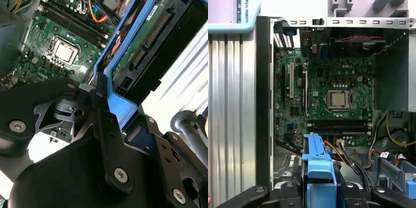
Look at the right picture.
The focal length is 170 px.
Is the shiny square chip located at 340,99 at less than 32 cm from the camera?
No

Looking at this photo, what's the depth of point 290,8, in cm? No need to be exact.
~45 cm

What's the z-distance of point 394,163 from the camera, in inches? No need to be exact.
~15 in

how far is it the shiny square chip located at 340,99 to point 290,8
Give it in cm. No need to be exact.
~27 cm

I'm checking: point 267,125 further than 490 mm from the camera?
No

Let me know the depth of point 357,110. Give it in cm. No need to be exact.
~44 cm

